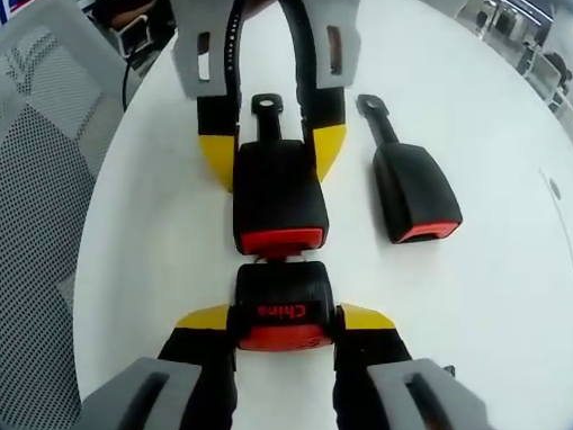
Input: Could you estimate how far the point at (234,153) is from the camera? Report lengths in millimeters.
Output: ~133 mm
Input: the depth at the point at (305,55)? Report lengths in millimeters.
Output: ~103 mm
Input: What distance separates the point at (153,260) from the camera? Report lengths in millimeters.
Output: ~136 mm
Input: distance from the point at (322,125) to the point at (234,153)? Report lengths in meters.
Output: ~0.053 m
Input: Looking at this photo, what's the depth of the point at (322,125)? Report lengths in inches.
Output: ~5.1 in
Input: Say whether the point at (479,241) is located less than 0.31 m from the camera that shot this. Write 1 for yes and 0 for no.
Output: 1
